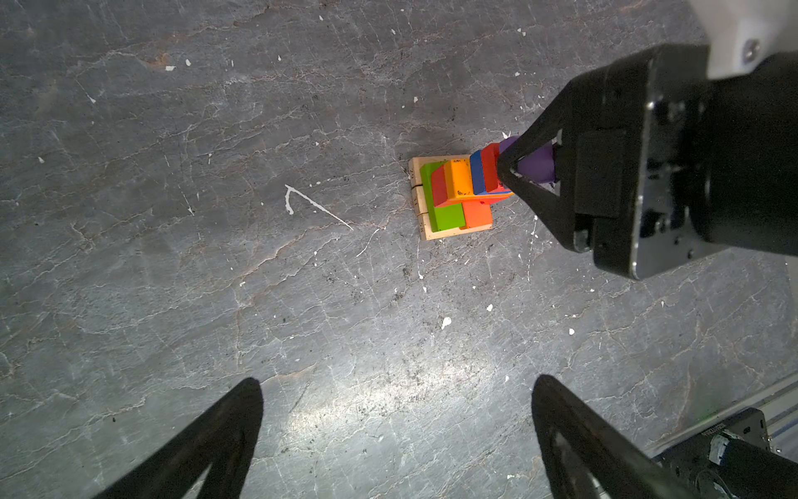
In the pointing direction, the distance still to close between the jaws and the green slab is 18 cm.
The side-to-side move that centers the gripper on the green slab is 5 cm to the right.
